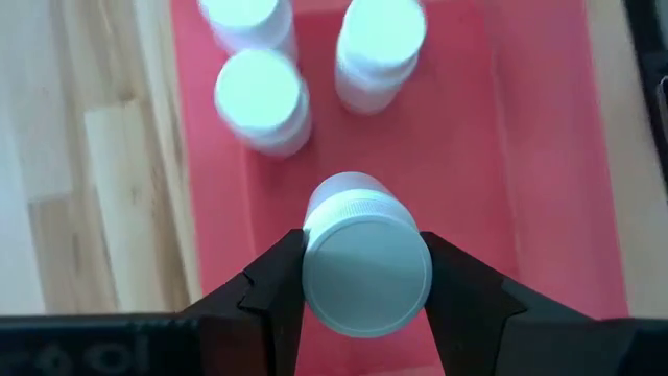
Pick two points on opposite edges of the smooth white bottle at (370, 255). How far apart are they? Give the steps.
True size ≈ 3.2 cm
Edge pixels: (304, 255), (429, 255)
Size in pixels = 429 - 304 = 125 px
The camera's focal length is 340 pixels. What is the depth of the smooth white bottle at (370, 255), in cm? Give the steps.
Depth = focal length × true size / size in pixels = 340 × 3.2 / 125 = 8.7 cm
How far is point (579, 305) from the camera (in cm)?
21.4
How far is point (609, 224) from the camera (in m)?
0.219
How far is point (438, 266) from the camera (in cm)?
8.8
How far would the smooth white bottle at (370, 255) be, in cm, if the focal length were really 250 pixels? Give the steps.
Depth = focal length × true size / size in pixels = 250 × 3.2 / 125 = 6.4 cm
